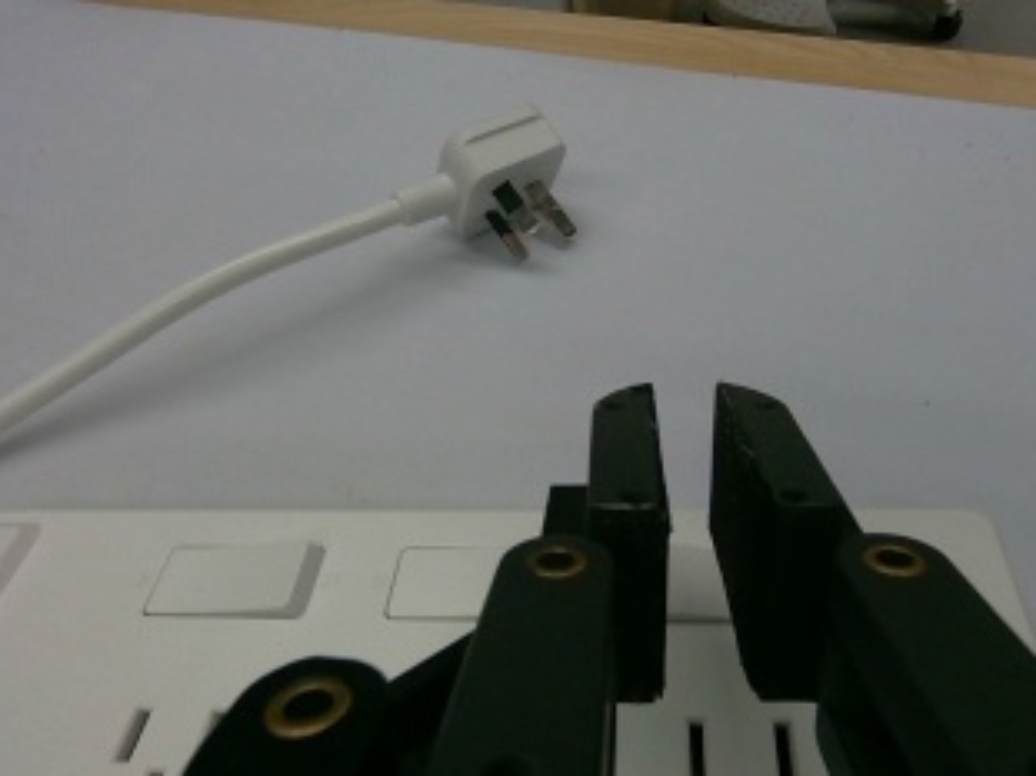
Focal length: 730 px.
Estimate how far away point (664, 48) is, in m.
0.358
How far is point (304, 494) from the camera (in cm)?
17.2
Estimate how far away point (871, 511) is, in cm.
12.6
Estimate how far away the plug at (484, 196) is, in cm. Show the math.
True span ~ 4.8 cm
Opposite edges: (412, 222), (556, 171)
Apparent span = sqrt((556 - 412)**2 + (222 - 171)**2) = 153 px
Distance from the camera = focal length * true span / apparent span = 730 * 4.8 / 153 = 22.9 cm
